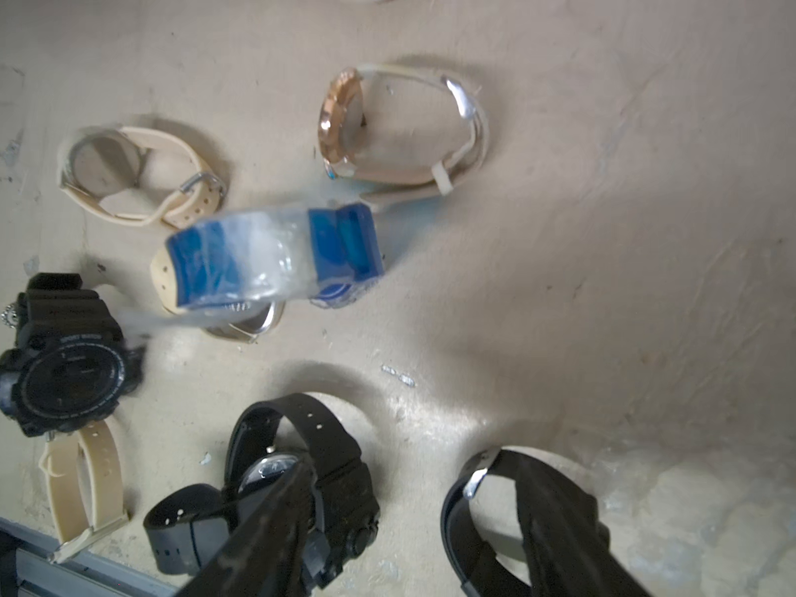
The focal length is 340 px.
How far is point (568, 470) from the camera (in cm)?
13.9
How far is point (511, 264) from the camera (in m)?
0.14
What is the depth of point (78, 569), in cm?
23.7
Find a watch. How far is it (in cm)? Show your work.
Position in the image: (421, 181)
Opposite edges: (320, 147), (484, 113)
Span in pixels = sqrt((484 - 320)^2 + (147 - 113)^2) = 167 px
Real span ≈ 6.2 cm
Depth = focal length * real span / span in pixels = 340 * 6.2 / 167 = 12.6 cm
